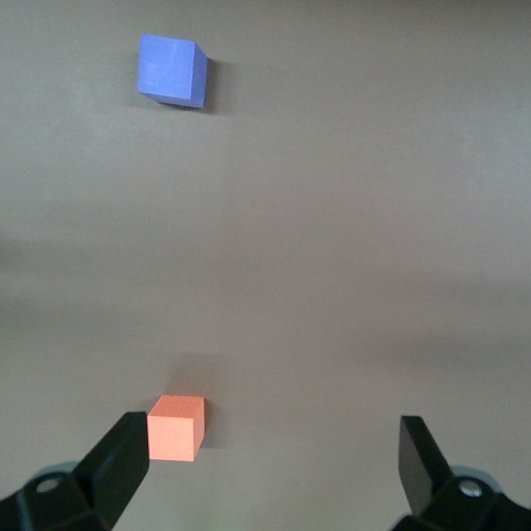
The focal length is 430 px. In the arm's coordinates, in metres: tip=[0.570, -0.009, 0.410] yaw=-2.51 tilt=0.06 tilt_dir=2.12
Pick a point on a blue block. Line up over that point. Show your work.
Blue block: pixel (172, 63)
Spot straight below the gripper: (296, 258)
Error right in the image ≈ -0.134 m
Error up in the image ≈ 0.232 m
Image right, in the arm's axes = (cos(yaw), sin(yaw)) = (cos(-2.51), sin(-2.51)) = (-0.807, -0.590)
Image up, in the arm's axes = (-sin(yaw), cos(yaw)) = (0.590, -0.807)
Move = error right * image right + error up * image up = -0.134 * (-0.807, -0.590) + 0.232 * (0.590, -0.807) = (0.245, -0.108) m
New position = tip + move = (0.570, -0.009) + (0.245, -0.108) = (0.815, -0.117) m
Distance to move = sqrt(0.245^2 + (-0.108)^2) = 0.268 m
Lined up already (within 0.02 m)? 0.268 >= 0.02, so no
